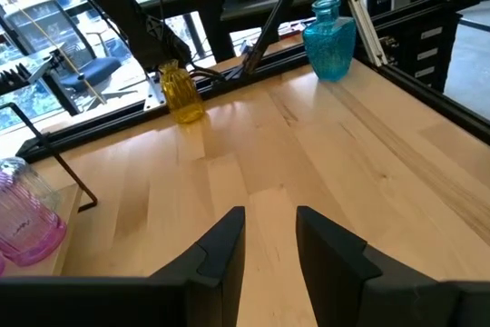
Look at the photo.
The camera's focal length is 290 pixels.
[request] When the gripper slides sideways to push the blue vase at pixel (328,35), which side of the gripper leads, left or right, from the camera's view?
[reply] Right.
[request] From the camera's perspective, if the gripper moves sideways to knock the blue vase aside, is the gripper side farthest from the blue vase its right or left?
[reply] Left.
